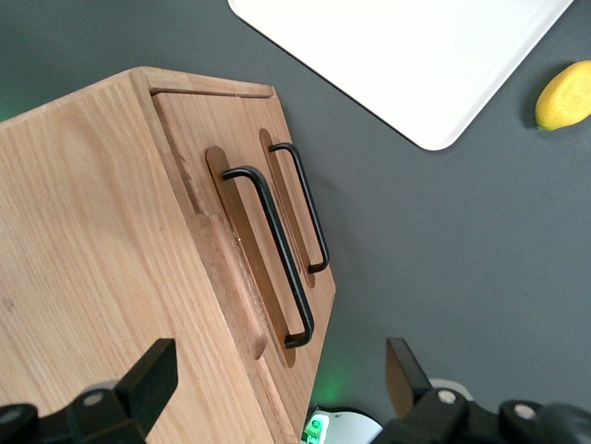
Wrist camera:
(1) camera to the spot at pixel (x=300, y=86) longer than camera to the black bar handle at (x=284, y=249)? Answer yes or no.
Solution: yes
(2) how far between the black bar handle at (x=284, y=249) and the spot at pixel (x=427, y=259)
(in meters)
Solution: 0.340 meters
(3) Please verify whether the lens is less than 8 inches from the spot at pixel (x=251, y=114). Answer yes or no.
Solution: no
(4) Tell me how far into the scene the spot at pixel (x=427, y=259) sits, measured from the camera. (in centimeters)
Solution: 55.8 centimeters
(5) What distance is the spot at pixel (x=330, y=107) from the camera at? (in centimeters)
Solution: 51.7 centimeters
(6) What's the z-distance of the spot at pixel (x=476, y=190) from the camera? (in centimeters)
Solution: 50.8 centimeters
